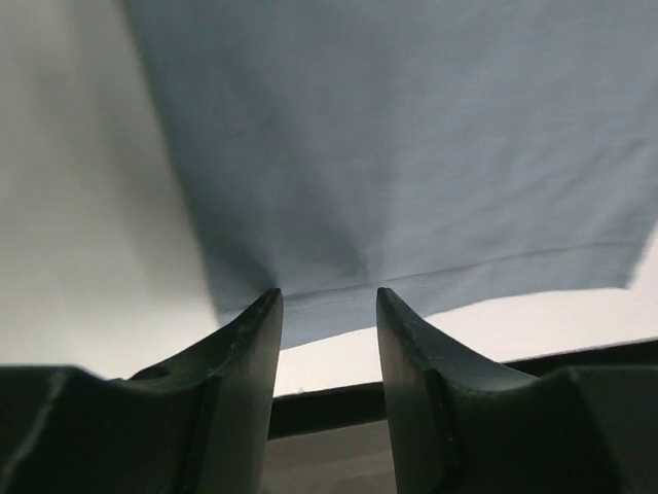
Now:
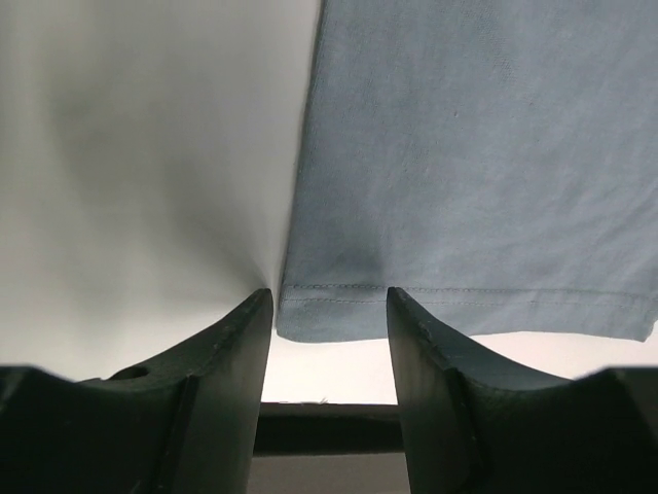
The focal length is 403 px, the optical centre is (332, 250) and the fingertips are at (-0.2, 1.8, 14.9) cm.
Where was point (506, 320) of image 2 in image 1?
[465, 294]
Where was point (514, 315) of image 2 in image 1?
[473, 288]
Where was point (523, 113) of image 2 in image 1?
[414, 97]
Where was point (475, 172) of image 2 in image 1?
[380, 167]
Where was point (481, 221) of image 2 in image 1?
[405, 211]
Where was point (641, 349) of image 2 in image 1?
[630, 297]
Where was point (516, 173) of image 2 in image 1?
[429, 157]
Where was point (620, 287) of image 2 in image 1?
[589, 239]
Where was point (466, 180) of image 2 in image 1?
[372, 177]
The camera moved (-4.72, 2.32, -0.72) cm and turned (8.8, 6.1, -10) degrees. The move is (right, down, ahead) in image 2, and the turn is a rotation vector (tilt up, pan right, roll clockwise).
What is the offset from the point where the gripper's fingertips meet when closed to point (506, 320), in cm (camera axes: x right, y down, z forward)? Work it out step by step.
Match in image 1: (465, 294)
Lens distortion: small
Corrected for the turn = (465, 294) rotated by (-8.8, -6.1, 10) degrees = (408, 375)
Disparity in x = 408 − 506 = -98 px
Pixels from centre = 408 − 332 = 76 px
Depth = (focal length × move right − pixels from centre × move ahead) / disparity = (403 × (-4.72) − 76 × (-0.72)) / (-98) = (-1902.16 − (-54.72)) / (-98) = -1847.44 / (-98) = 18.9 cm
Right of the camera = (x − centre x) × depth / focal length = (506 − 332) × 18.9 / 403 = 8.2 cm
Down from the camera = (y − centre y) × depth / focal length = (320 − 250) × 18.9 / 403 = 3.3 cm
Offset = (right, down, depth) − fingertips = (8.2, 3.3, 18.9) − (-0.2, 1.8, 14.9) = (8.4, 1.5, 4.0) cm
Would the fingertips close on that exact spot? no
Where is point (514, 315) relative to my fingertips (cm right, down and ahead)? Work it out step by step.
Match in image 1: (473, 288)
Lens distortion: small
Corrected for the turn = (473, 288) rotated by (-8.8, -6.1, 10) degrees = (416, 370)
Disparity in x = 416 − 514 = -98 px
Pixels from centre = 416 − 332 = 84 px
Depth = (focal length × move right − pixels from centre × move ahead) / disparity = (403 × (-4.72) − 84 × (-0.72)) / (-98) = (-1902.16 − (-60.48)) / (-98) = -1841.68 / (-98) = 18.8 cm
Right of the camera = (x − centre x) × depth / focal length = (514 − 332) × 18.8 / 403 = 8.5 cm
Down from the camera = (y − centre y) × depth / focal length = (315 − 250) × 18.8 / 403 = 3.0 cm
Offset = (right, down, depth) − fingertips = (8.5, 3.0, 18.8) − (-0.2, 1.8, 14.9) = (8.7, 1.2, 3.9) cm
Would the fingertips close on that exact spot? no
